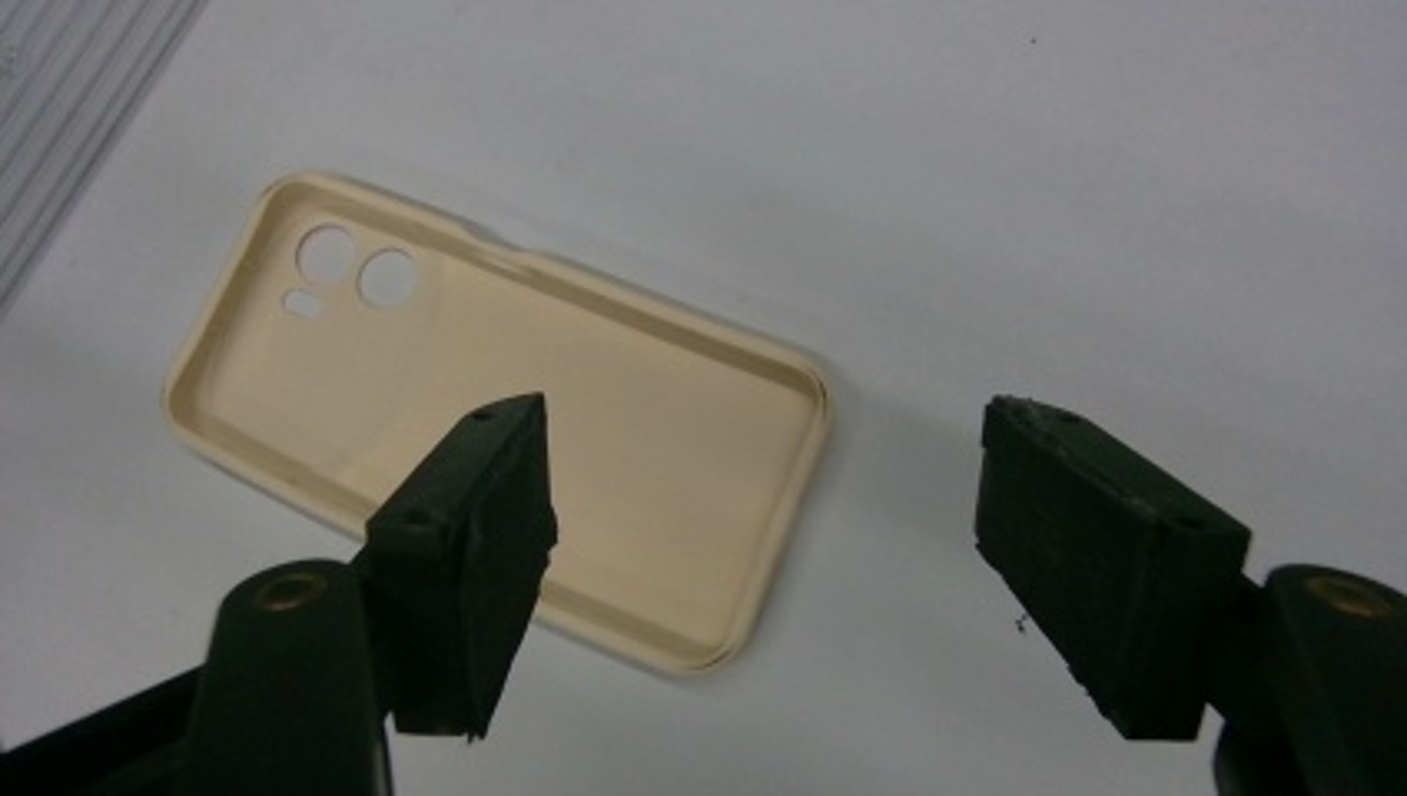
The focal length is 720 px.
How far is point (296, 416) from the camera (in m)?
0.197
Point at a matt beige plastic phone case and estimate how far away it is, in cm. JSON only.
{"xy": [383, 323], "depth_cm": 19.9}
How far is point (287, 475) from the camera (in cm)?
19.4
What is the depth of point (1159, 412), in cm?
17.3
